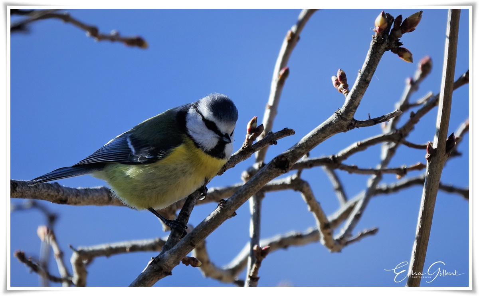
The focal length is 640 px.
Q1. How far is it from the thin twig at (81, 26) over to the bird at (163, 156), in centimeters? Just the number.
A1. 8.3

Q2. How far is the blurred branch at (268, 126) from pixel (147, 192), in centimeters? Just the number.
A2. 8.2

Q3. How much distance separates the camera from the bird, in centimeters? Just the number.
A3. 34.9

